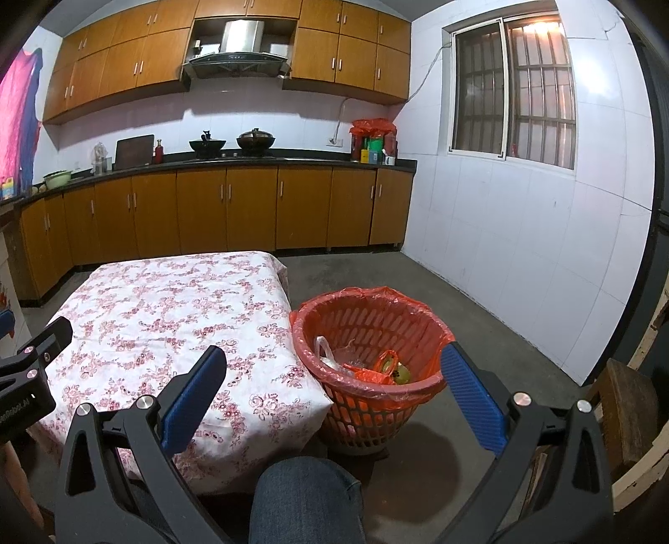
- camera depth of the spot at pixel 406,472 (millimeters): 561
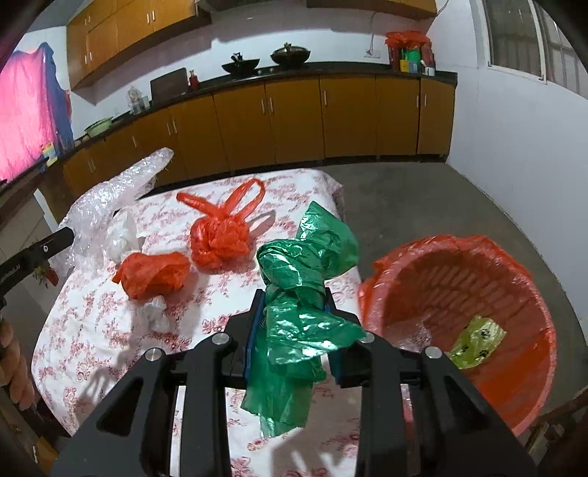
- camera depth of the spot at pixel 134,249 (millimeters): 324
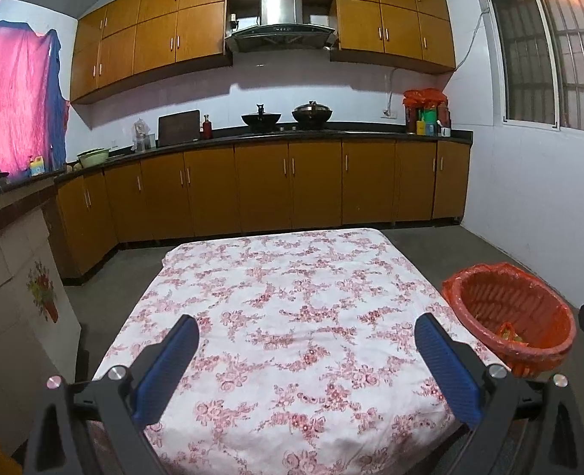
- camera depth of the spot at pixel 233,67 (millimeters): 1957
